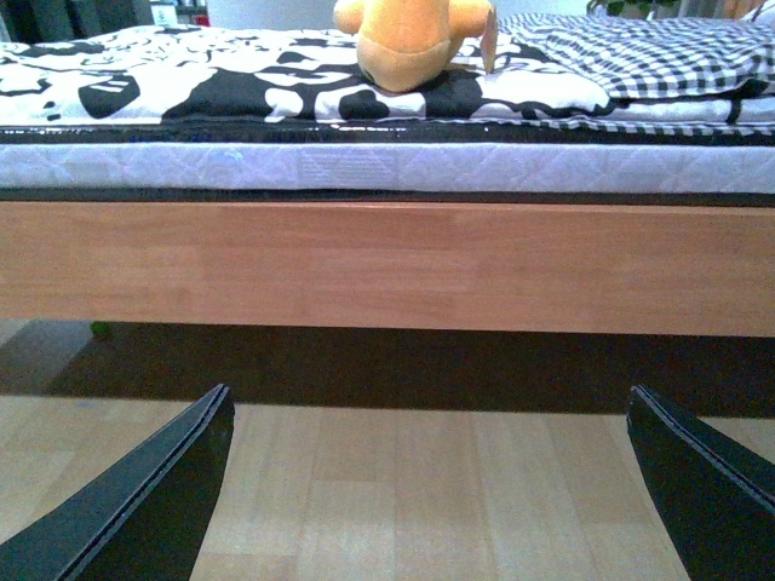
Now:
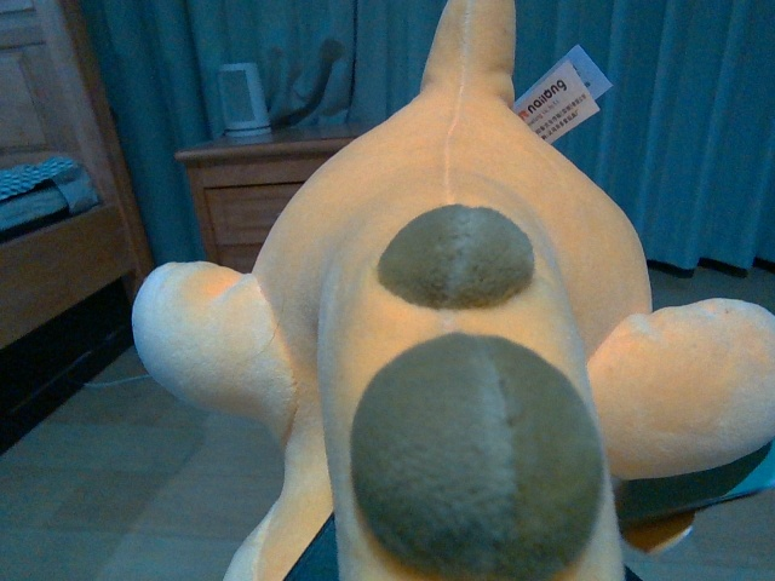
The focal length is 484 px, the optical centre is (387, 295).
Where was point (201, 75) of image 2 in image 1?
out of view
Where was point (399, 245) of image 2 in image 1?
moved
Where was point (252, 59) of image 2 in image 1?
out of view
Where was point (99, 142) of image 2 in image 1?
out of view
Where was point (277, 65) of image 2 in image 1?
out of view
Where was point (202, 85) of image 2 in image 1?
out of view
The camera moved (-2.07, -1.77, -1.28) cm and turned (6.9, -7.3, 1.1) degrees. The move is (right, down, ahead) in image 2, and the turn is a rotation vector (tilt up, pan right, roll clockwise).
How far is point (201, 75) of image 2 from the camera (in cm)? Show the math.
In image 1: out of view, so can't triangulate
Estimated depth ≈ 114.8 cm
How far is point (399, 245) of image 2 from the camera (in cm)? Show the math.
In image 1: it moved, so can't triangulate
Estimated depth ≈ 6.9 cm
